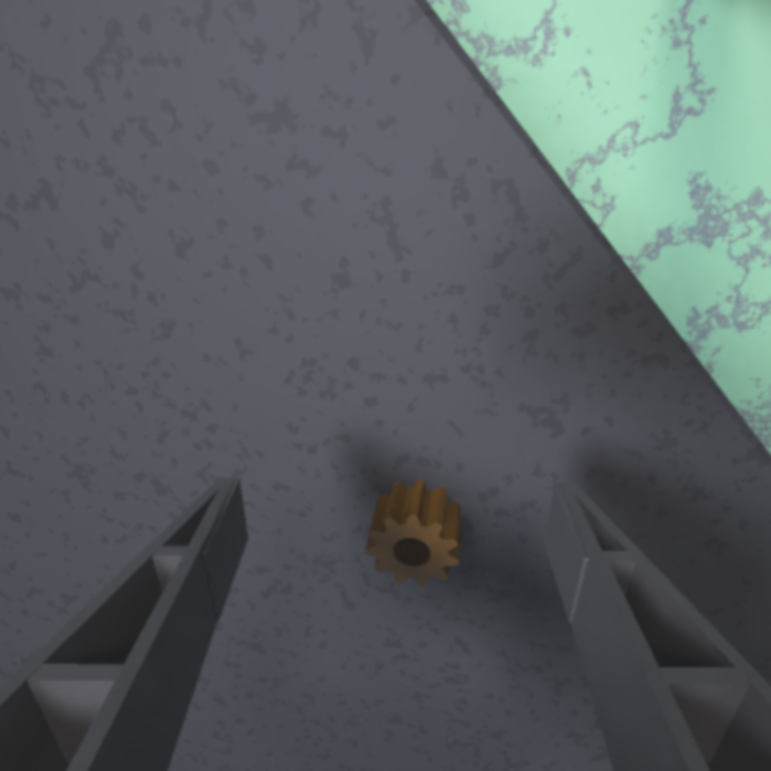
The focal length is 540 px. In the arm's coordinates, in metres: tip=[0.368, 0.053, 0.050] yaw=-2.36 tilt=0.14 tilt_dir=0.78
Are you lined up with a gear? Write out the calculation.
Gear: pixel (414, 521)
Going straight down, the gripper lands at: (421, 407)
Error right in the picture: about 0.000 m
Error up in the picture: about -0.028 m
Picture right, in the arm's axes = (cos(yaw), sin(yaw)) = (cos(-2.36), sin(-2.36)) = (-0.710, -0.704)
Picture up, in the arm's axes = (-sin(yaw), cos(yaw)) = (0.704, -0.710)
Move = error right * picture right + error up * picture up = 0.000 * (-0.710, -0.704) + (-0.028) * (0.704, -0.710) = (-0.020, 0.020) m
Target = tip + move = (0.368, 0.053) + (-0.020, 0.020) = (0.348, 0.073) m
Length of the move = sqrt((-0.020)^2 + 0.020^2) = 0.028 m
Lined up (within 0.02 m)? 0.028 >= 0.02, so no
